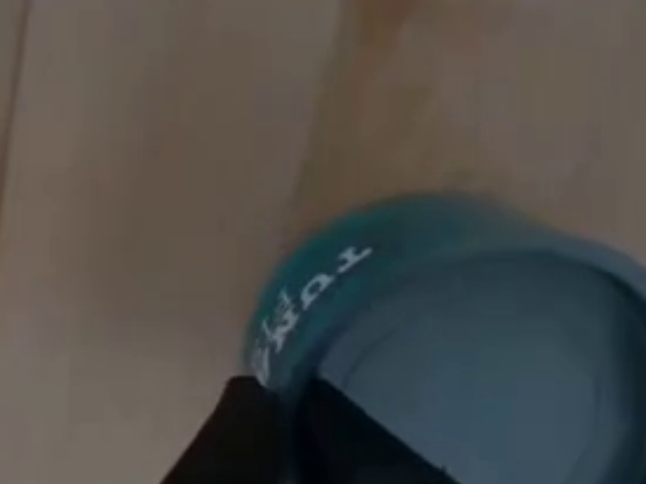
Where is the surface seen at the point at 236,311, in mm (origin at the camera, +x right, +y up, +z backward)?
(-15, -12, -131)

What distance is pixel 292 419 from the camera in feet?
0.300

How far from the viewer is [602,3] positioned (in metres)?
0.132

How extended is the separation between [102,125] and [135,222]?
1.6 cm

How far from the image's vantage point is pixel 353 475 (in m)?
0.074

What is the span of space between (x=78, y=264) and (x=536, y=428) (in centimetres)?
8.1

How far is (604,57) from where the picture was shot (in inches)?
5.28

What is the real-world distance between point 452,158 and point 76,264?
6.5 centimetres

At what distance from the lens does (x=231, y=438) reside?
0.081 metres

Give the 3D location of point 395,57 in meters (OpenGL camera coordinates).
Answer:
(0.011, 0.029, -0.126)

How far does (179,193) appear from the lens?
124 mm

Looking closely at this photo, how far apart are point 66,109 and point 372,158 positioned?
1.97 inches

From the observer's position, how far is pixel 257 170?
4.95 inches

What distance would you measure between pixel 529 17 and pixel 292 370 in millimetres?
70

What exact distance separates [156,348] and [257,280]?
2.1 centimetres

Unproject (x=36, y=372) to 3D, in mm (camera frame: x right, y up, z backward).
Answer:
(-50, -23, -126)

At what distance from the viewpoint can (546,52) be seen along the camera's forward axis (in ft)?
0.432

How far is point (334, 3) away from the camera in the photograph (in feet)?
0.401
